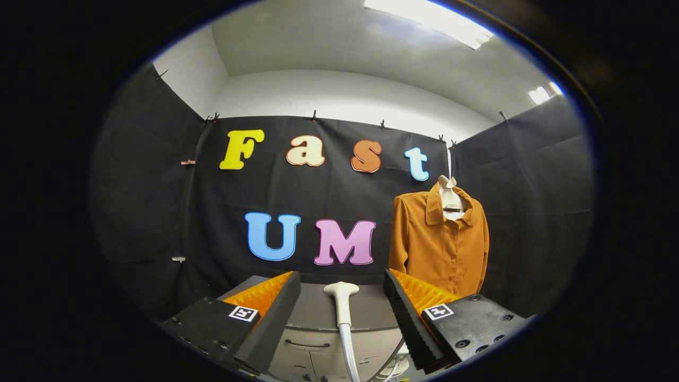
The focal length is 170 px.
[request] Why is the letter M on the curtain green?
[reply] The M isn't green; it's pink-purple.
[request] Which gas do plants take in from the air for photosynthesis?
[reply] Carbon dioxide.
[request] What's the z-distance of the orange-brown button shirt at (x=439, y=241) from the camera? A rough figure will do.
[reply] 49 centimeters.
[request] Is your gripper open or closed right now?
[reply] It's open.
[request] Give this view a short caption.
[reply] A wide-angle gripper view of colourful letters on a black backdrop, with a shirt hanging beside them.
